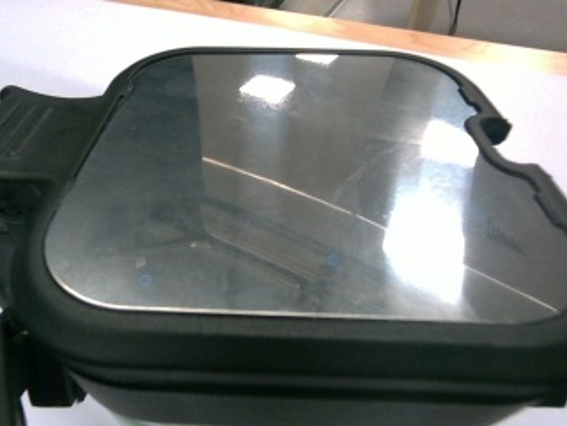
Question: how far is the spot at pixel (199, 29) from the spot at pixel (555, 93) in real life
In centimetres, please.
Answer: Around 29.9 cm.

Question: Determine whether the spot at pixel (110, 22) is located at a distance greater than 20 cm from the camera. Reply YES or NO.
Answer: YES

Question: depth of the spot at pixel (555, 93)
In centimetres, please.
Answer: That's 28.1 cm.

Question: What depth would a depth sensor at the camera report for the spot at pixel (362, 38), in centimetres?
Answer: It's roughly 37.0 cm from the lens.

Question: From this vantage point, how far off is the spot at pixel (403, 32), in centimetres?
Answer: Approximately 38.1 cm.

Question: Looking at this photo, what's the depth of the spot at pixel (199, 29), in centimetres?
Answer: 36.9 cm or so.

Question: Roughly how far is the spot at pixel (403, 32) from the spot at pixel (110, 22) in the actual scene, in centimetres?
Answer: Roughly 29.6 cm in a straight line.

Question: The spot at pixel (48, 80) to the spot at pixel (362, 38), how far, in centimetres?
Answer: About 28.8 cm apart.

